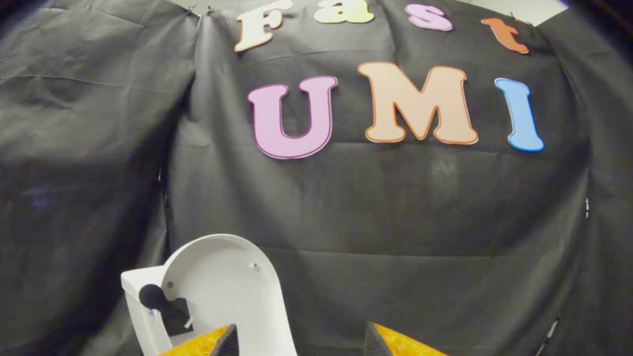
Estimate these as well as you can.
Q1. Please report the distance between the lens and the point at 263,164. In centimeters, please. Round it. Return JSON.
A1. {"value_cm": 83}

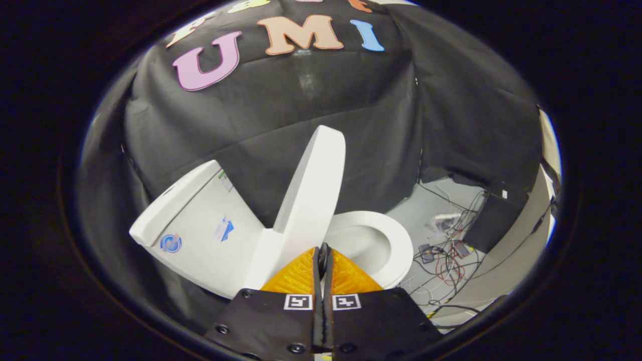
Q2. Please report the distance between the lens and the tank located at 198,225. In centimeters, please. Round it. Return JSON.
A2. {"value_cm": 27}

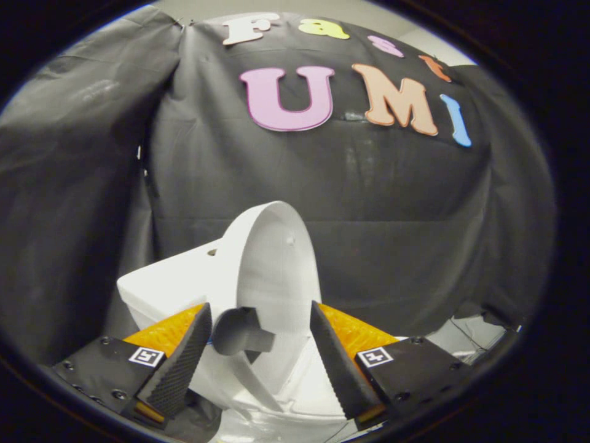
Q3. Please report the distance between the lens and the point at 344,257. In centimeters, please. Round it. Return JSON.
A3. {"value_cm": 65}

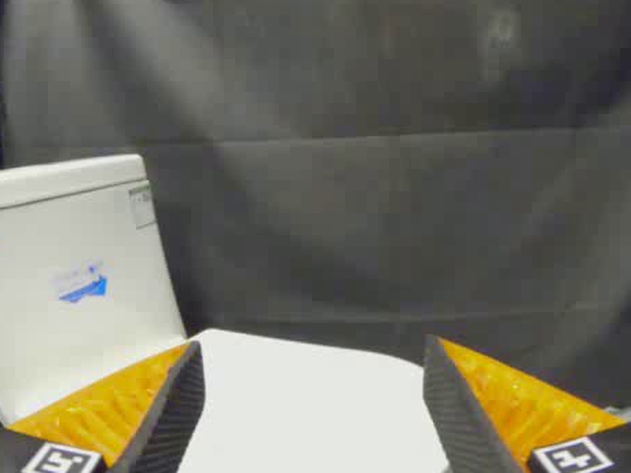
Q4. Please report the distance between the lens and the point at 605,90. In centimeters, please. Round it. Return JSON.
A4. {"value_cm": 63}

